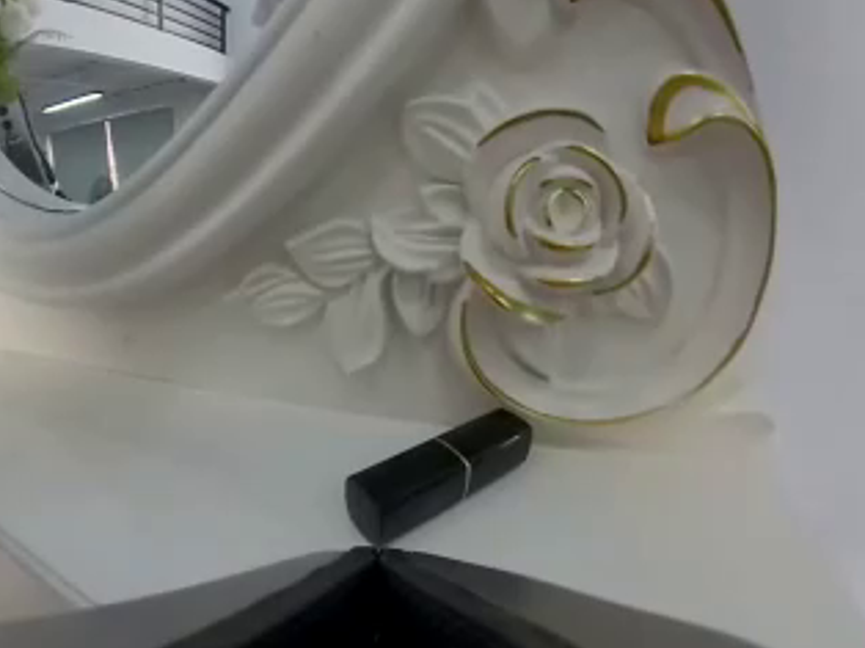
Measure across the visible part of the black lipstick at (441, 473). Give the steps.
Actual size ≈ 2.5 cm
Opposite edges: (425, 441), (457, 505)
Apparent size = √((457 − 425)² + (505 − 441)²) = 72 px
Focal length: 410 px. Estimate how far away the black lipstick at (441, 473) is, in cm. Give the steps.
Distance = focal length × actual size / apparent size = 410 × 2.5 / 72 = 14.2 cm
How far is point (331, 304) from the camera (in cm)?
17.1
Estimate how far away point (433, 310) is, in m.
0.158
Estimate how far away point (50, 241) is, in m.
0.181
